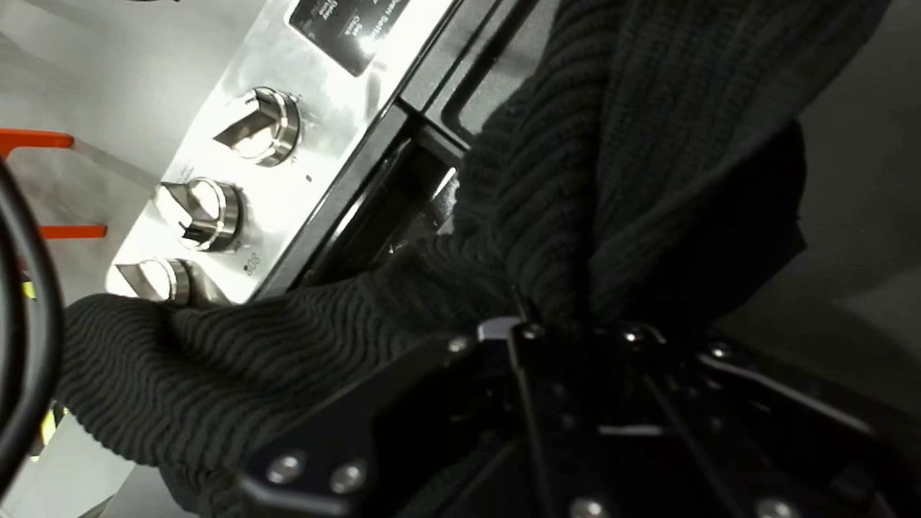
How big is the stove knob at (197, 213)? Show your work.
Physical size ≈ 5.0 cm
Edge pixels: (197, 178), (197, 250)
Apparent size = 250 − 178 = 72 px
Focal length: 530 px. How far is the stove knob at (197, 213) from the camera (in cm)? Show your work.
Distance from the camera = focal length × physical size ÷ apparent size = 530 × 5.0 ÷ 72 = 36.8 cm
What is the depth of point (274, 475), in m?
0.081
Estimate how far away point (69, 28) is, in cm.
152.5
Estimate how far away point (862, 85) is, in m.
0.240
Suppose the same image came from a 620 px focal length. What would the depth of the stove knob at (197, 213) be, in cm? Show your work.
Distance from the camera = focal length × physical size ÷ apparent size = 620 × 5.0 ÷ 72 = 43.1 cm
